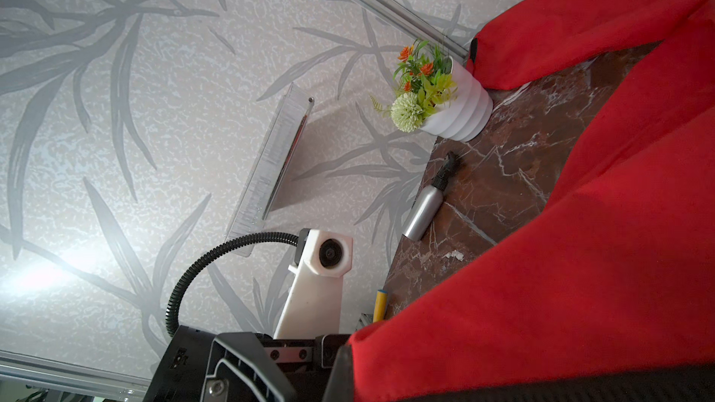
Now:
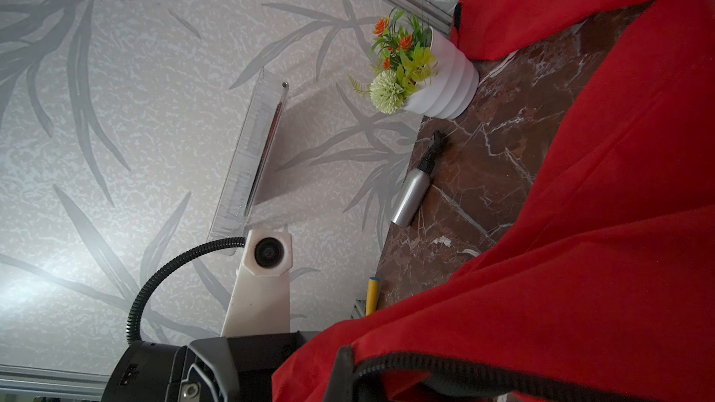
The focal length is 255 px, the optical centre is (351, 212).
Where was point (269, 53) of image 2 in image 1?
[295, 71]
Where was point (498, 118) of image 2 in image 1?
[512, 142]
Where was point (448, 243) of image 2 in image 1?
[460, 257]
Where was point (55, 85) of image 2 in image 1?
[98, 86]
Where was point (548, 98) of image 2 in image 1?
[561, 125]
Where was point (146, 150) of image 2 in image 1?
[174, 151]
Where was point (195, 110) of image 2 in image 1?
[223, 118]
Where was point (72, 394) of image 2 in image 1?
[73, 387]
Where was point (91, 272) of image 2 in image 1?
[107, 265]
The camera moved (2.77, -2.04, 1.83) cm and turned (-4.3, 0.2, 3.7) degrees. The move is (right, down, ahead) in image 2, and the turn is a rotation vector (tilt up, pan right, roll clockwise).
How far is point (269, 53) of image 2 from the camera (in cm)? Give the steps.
Match in image 1: (295, 71)
Lens distortion: small, but non-square pixels can throw off triangulation
Depth ≈ 58.9 cm
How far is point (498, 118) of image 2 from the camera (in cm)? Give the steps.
Match in image 1: (512, 142)
Lens distortion: small
Corrected for the turn = (512, 142) rotated by (4.3, -0.2, -3.7) degrees = (509, 111)
Shift in x = 509 - 498 = 11 px
Pixels from centre = 509 - 351 = 158 px
Depth = (focal length * move right - pixels from centre * move ahead) / shift = (255 * 2.77 - 158 * 1.83) / 11 = (706.35 - 289.14) / 11 = 417.21 / 11 = 37.9 cm
